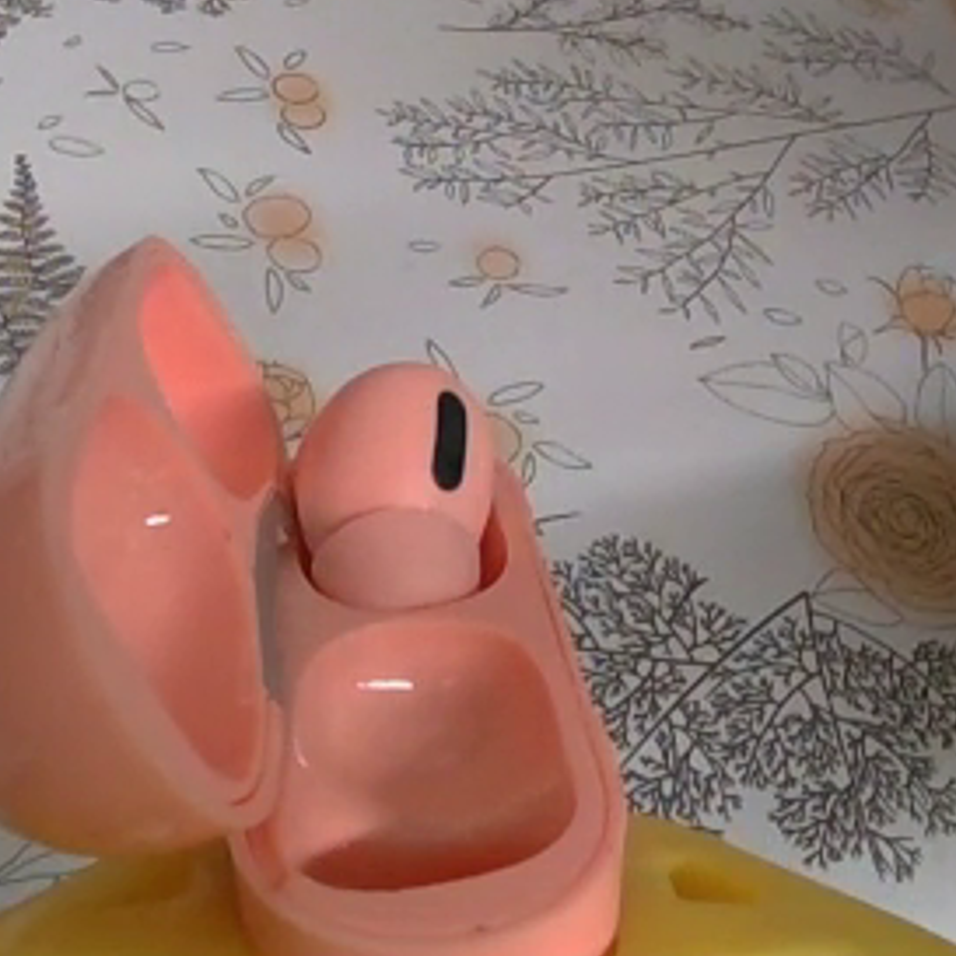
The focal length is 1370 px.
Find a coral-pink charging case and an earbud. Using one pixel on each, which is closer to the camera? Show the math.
Coral-pink charging case: pixel (134, 674), depth ≈ 6.3 cm
Earbud: pixel (390, 463), depth ≈ 9.5 cm
Depths: 6.3 < 9.5
Closer to the camera: coral-pink charging case
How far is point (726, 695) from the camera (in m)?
0.217
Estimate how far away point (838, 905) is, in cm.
7.5
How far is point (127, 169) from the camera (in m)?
0.261
